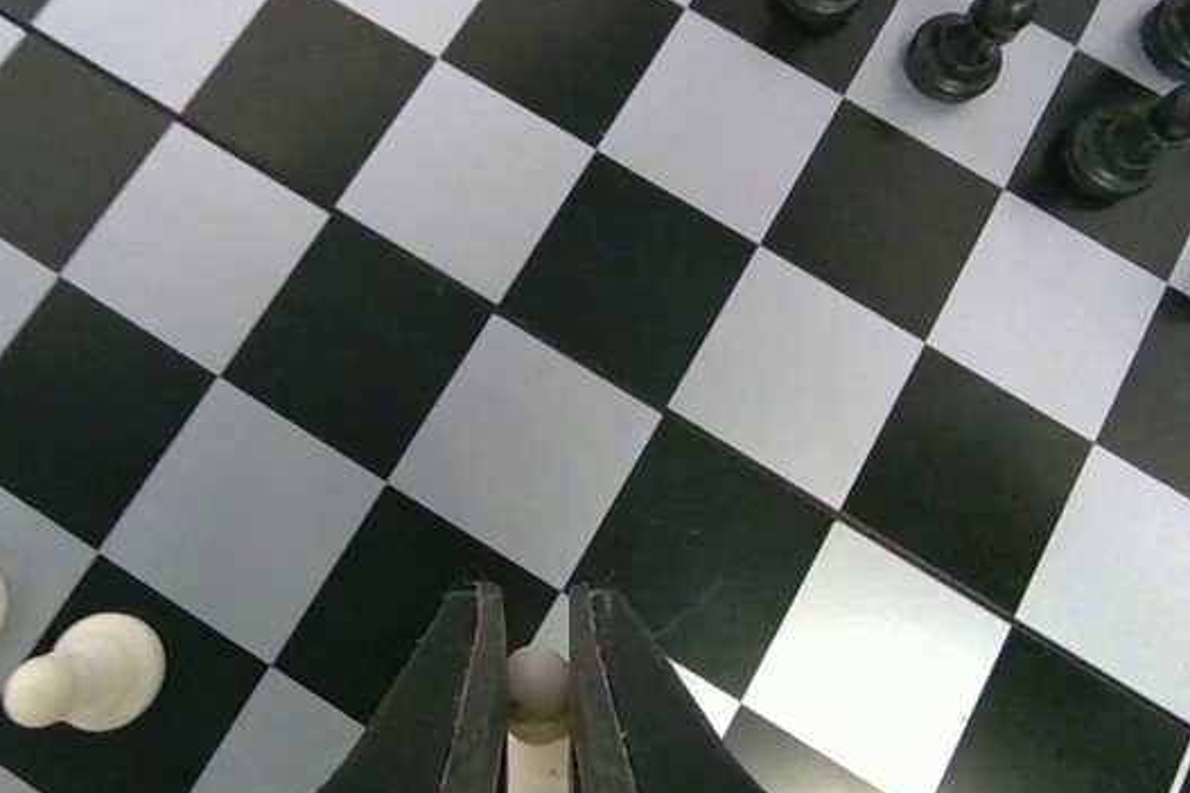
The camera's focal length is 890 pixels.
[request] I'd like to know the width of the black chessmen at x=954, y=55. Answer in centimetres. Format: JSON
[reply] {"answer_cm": 1.3}
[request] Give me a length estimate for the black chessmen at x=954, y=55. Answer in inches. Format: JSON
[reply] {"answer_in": 0.9}
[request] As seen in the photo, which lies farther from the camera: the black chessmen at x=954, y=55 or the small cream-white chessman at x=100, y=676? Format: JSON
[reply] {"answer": "black chessmen"}
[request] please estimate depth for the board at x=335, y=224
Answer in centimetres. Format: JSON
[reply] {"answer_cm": 14.5}
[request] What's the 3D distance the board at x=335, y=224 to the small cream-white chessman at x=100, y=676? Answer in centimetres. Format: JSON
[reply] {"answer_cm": 7.4}
